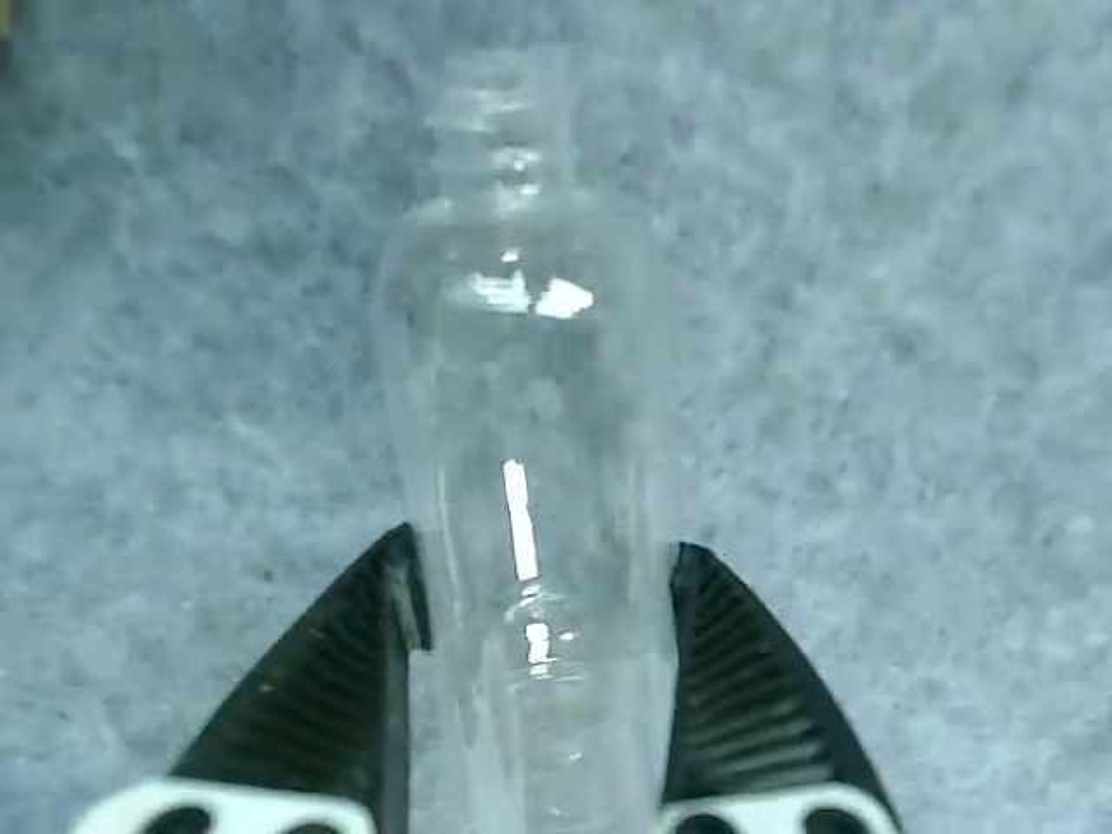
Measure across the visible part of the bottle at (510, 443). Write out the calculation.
Real size ≈ 4.1 cm
Opposite edges: (397, 449), (640, 437)
Size in pixels = √((640 - 397)² + (449 - 437)²) = 243 px
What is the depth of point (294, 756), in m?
0.080
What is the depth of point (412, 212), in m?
0.119
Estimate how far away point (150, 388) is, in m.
0.131
